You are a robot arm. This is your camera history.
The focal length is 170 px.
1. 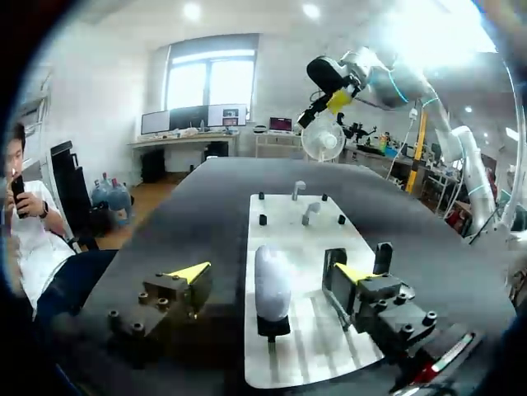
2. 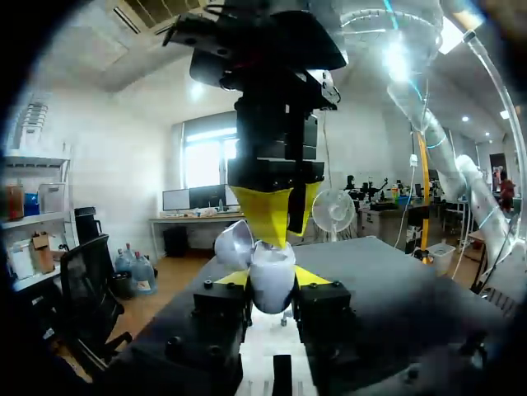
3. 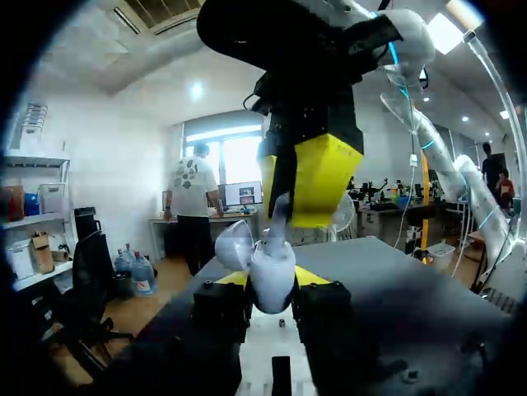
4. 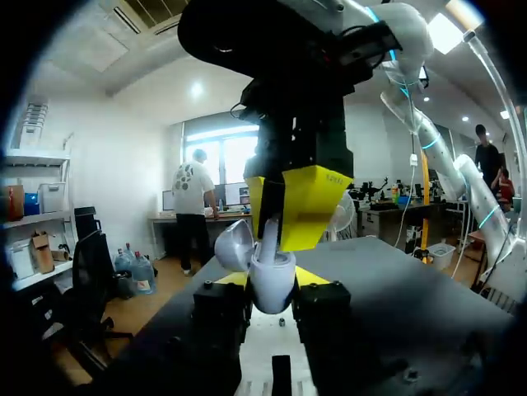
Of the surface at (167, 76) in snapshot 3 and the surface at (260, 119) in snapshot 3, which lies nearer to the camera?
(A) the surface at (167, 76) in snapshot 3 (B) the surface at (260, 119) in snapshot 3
(A)
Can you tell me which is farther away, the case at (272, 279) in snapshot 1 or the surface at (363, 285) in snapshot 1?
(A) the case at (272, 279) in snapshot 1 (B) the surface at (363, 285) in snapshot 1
(A)
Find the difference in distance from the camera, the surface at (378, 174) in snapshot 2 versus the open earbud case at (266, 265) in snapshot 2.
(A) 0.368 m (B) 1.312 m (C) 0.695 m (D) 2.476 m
(D)
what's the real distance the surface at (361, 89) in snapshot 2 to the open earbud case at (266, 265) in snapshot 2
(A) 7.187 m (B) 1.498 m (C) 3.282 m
(C)
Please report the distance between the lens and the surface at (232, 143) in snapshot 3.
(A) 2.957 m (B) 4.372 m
(A)
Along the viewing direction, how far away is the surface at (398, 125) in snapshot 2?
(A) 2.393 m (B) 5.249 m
(A)
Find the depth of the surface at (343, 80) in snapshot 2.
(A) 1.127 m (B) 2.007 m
(B)
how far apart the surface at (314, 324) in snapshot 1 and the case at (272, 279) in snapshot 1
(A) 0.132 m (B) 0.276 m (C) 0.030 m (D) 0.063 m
(D)
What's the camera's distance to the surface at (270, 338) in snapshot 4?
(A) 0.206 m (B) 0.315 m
(A)
